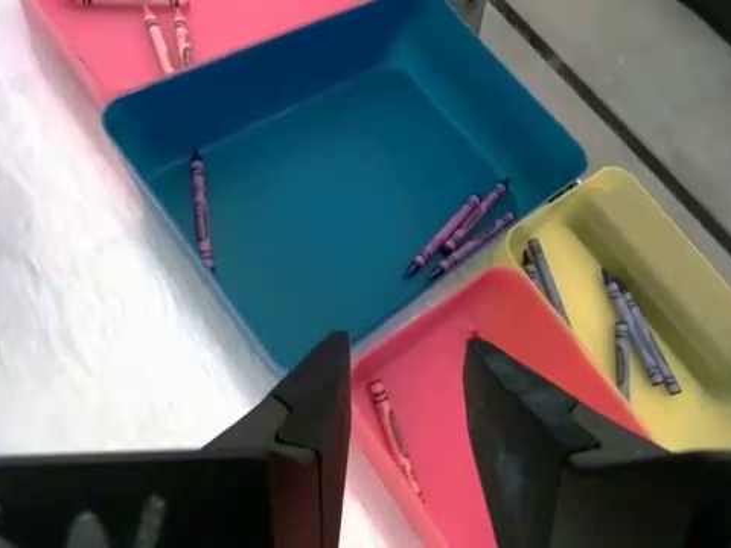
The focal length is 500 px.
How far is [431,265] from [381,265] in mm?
37

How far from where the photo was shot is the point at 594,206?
0.363 m

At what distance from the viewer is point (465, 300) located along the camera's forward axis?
30.2cm

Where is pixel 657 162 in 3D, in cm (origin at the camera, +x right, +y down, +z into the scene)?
(98.1, -37.7, 165.6)

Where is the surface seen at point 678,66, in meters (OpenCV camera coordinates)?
(1.214, -0.807, 1.908)

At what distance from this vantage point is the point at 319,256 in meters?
0.332

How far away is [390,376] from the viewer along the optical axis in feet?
1.002

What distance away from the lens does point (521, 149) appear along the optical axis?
1.220 ft

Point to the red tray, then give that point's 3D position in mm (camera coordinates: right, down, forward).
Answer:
[440, 399], at (47, 78, 307)

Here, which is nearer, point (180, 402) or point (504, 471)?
point (504, 471)

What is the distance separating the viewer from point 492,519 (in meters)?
0.087

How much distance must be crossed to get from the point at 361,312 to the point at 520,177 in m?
0.169

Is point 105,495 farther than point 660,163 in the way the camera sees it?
No

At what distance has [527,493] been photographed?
0.073m

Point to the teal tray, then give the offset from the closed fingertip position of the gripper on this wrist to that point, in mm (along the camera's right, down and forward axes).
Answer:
[329,168], offset (-36, -96, 251)

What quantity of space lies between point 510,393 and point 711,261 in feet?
5.915

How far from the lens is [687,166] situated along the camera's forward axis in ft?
5.526

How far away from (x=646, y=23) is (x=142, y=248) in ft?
7.603

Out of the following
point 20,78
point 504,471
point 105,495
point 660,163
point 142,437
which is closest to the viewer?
point 105,495
